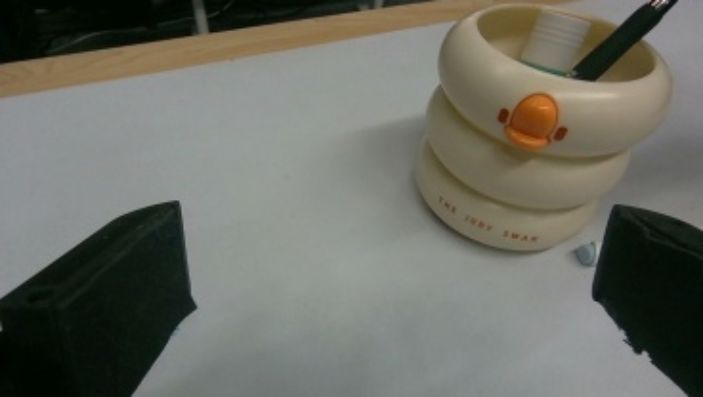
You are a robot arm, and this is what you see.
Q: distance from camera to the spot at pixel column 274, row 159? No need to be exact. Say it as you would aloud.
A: two hundred sixty-four millimetres
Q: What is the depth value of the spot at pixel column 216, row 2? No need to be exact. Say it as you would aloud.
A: one thousand eight hundred twenty-two millimetres
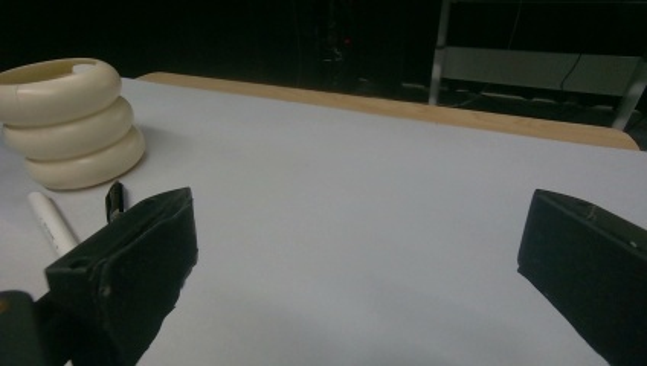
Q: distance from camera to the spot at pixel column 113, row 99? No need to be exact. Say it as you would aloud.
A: two hundred ninety-nine millimetres
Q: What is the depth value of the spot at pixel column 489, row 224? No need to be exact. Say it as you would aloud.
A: two hundred forty-two millimetres
